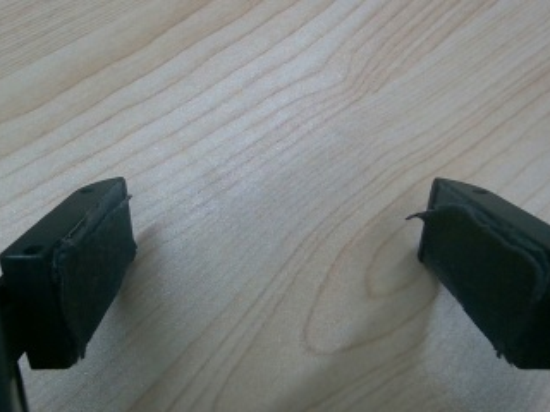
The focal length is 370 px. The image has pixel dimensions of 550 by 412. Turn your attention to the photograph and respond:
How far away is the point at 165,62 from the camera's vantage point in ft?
0.42

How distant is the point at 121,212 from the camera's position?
82mm

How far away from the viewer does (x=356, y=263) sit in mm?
103

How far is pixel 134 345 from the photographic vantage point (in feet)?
0.29

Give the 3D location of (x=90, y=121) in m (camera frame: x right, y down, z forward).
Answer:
(-0.060, -0.028, 0.117)

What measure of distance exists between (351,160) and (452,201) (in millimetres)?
37

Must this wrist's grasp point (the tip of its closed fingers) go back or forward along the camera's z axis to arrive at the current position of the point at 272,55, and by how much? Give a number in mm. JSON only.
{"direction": "forward", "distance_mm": 22}

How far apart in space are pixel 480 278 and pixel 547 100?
0.09 meters

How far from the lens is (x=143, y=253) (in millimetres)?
100

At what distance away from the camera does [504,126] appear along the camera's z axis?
126mm

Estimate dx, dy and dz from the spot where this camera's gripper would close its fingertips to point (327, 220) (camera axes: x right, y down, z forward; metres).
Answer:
(0.013, 0.002, -0.005)

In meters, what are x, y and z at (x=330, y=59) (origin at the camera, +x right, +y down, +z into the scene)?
(0.020, -0.053, 0.135)

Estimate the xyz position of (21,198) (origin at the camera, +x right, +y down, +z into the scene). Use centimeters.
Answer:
(-7.4, -0.2, 10.4)

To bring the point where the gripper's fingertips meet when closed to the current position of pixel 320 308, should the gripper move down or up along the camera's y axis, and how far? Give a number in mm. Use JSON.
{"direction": "down", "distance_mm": 24}

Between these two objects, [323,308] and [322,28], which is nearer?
[323,308]

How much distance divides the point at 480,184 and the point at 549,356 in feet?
0.20

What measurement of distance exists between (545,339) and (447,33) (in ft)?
0.39

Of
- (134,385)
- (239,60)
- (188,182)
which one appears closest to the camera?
(134,385)

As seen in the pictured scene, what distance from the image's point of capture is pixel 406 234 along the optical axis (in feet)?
0.35

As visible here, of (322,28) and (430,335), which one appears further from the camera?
(322,28)

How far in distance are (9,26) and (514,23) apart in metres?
0.19

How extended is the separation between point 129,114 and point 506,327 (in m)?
0.11

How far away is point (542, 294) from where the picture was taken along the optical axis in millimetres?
64

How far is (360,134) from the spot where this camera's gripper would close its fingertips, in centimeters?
3.6

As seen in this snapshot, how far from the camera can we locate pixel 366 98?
12.8 cm

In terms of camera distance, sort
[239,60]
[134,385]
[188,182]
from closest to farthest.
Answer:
[134,385]
[188,182]
[239,60]
